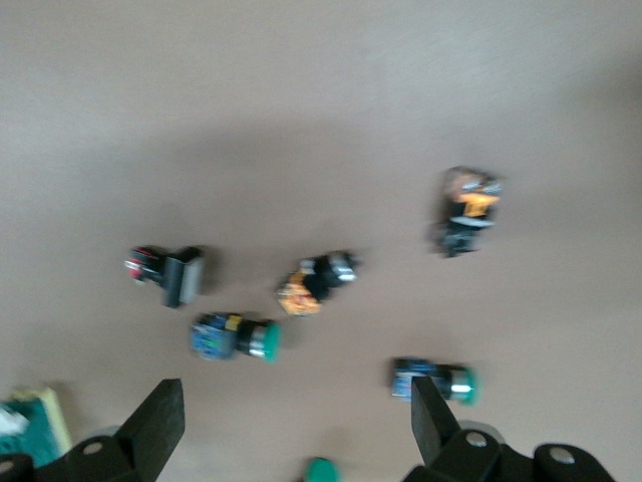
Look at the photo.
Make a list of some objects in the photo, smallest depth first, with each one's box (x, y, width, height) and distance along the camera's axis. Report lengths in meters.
- black toy figure: [438, 167, 63, 90], 0.307 m
- black toy figure: [124, 246, 80, 62], 0.336 m
- black toy figure: [278, 251, 80, 64], 0.343 m
- teal round object: [264, 323, 18, 41], 0.365 m
- teal round object: [461, 369, 21, 37], 0.376 m

